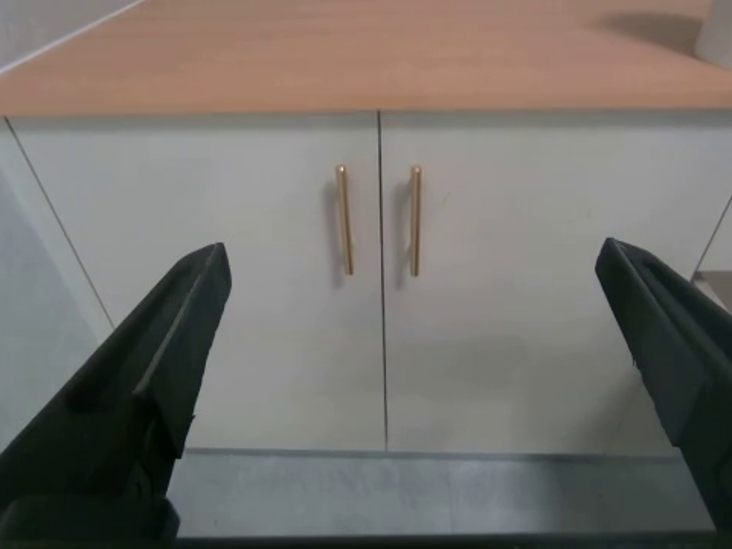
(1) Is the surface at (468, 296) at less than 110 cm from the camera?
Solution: yes
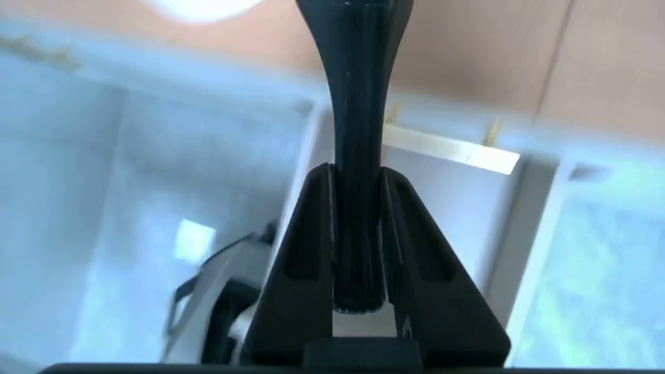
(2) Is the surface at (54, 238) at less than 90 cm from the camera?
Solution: no
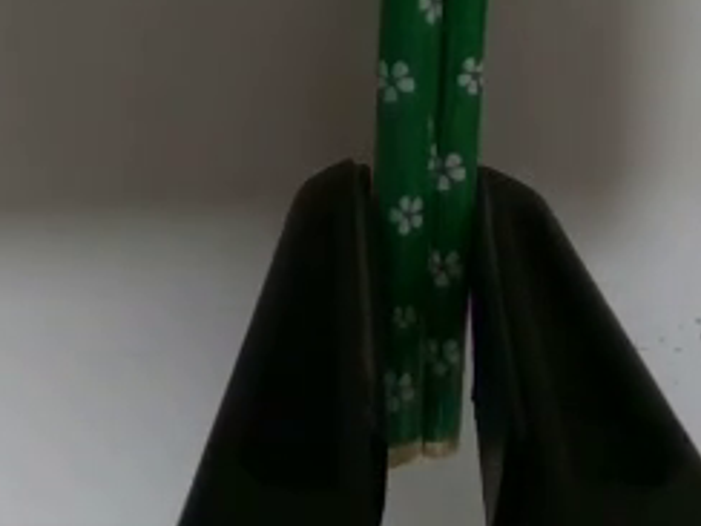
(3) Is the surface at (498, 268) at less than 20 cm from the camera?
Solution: yes
